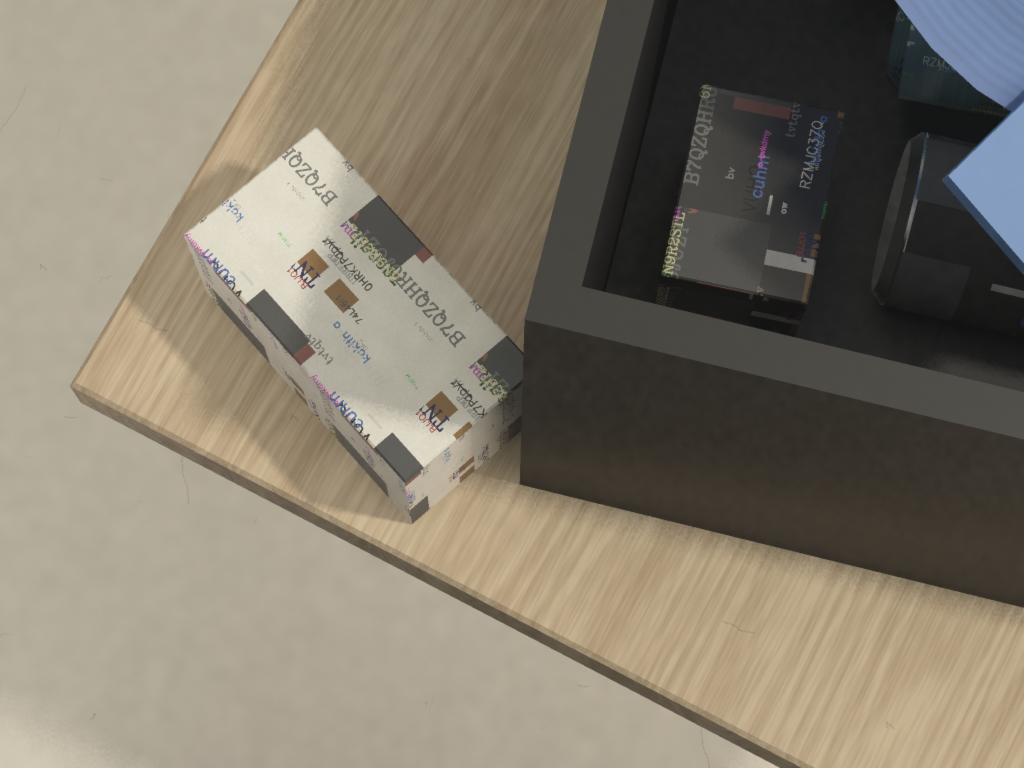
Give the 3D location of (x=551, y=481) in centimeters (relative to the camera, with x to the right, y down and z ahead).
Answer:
(1.5, 3.6, 89.6)

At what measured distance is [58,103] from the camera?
1.667 m

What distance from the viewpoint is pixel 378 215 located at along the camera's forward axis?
0.866 meters

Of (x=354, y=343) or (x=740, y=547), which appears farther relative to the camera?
(x=740, y=547)

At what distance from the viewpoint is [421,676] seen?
1566 millimetres

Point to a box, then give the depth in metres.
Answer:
[362, 323], 0.856 metres

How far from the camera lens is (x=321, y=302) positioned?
857mm

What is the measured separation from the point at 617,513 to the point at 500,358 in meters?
0.094

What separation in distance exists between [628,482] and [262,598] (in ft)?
2.454

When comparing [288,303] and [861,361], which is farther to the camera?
[288,303]

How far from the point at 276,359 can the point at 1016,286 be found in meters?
0.271

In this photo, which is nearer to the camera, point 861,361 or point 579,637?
point 861,361

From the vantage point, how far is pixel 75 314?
1.628 meters

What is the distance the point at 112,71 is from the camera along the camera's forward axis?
1.673m

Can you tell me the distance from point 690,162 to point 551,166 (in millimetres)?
92

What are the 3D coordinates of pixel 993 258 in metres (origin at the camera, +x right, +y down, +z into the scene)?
(0.173, -0.045, 0.871)

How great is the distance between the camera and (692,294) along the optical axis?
0.872 m

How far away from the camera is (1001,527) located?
2.613 ft
